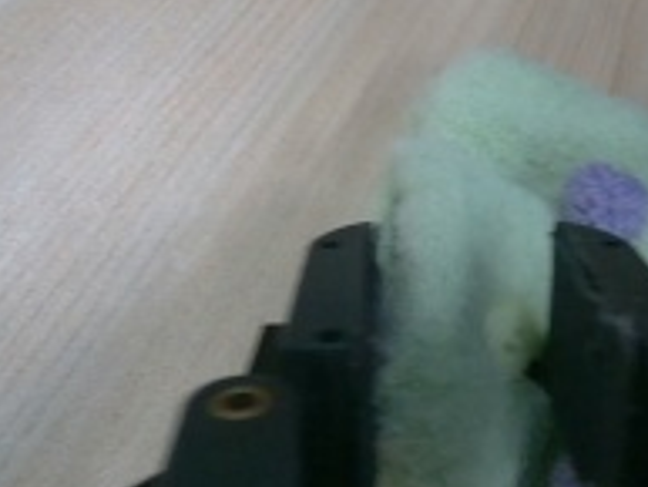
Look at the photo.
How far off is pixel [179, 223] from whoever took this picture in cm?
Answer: Depth: 13.4 cm.
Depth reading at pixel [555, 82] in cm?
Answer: Its depth is about 13.7 cm.
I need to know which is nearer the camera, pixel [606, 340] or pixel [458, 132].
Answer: Pixel [606, 340] is the nearer one.
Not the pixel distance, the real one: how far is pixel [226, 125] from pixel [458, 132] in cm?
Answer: About 4.6 cm, straight-line.
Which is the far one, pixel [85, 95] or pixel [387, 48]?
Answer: Pixel [387, 48] is the more distant one.
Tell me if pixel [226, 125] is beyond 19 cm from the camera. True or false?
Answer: false
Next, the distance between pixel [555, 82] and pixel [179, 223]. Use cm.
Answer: Best guess: 7.6 cm.
